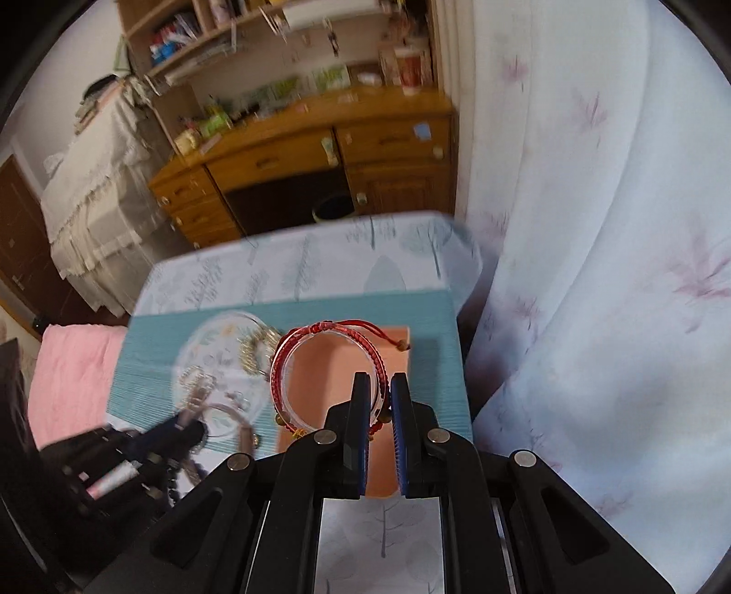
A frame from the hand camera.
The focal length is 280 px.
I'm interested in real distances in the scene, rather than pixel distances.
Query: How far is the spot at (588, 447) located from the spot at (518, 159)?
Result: Looks like 0.389m.
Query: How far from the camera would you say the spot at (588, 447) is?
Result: Somewhere near 0.208m.
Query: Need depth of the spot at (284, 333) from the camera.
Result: Maybe 0.389m.
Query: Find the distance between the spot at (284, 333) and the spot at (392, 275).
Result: Around 0.179m, point to point.
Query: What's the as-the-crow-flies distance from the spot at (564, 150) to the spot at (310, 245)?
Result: Approximately 0.413m.
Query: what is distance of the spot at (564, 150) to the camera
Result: 0.197m from the camera.
